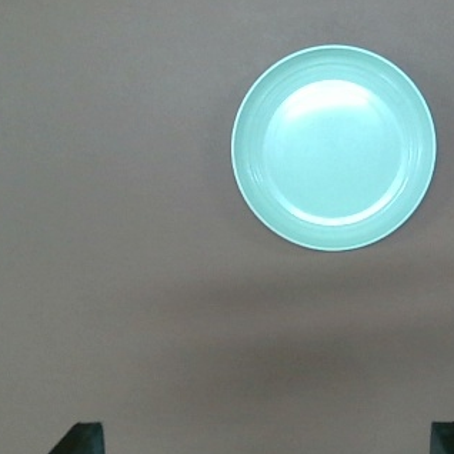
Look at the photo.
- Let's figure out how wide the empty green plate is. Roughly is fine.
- 8 in
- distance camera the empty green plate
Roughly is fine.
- 22 in
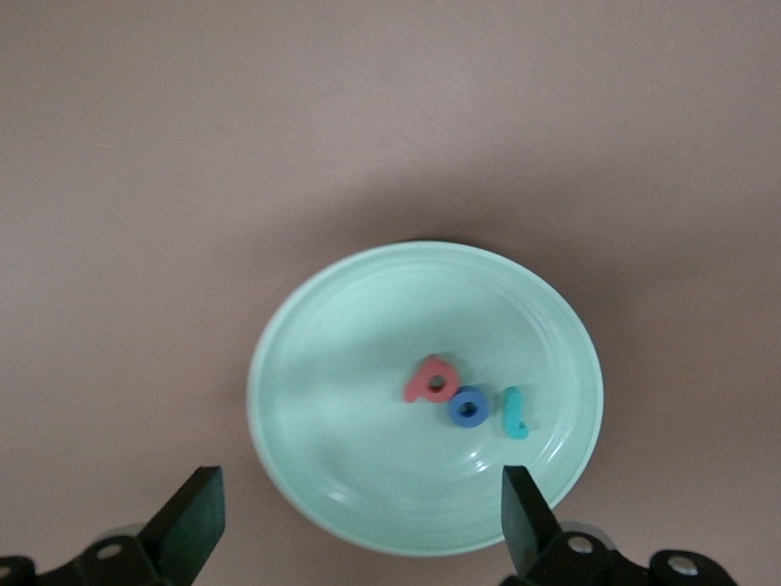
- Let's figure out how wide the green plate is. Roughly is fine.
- 8 in
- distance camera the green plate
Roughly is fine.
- 11 in
